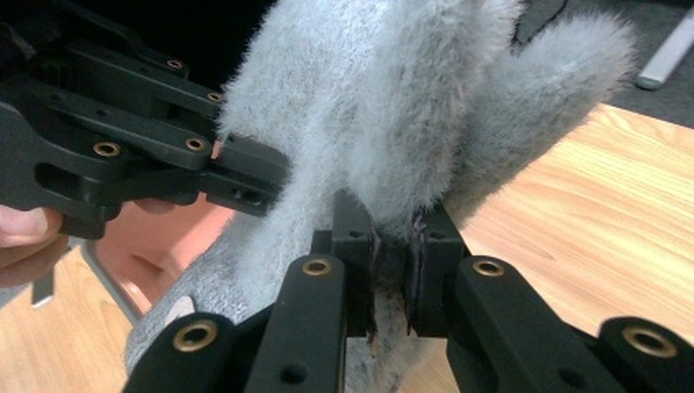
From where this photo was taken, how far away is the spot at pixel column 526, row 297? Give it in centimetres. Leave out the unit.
6.1
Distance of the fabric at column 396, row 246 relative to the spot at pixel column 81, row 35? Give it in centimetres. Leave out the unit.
13.5
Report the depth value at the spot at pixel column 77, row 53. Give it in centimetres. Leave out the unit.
11.6
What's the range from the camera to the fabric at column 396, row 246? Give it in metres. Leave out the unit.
0.093
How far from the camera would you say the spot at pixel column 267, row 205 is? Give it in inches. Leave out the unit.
5.1
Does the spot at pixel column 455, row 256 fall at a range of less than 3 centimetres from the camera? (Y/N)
N
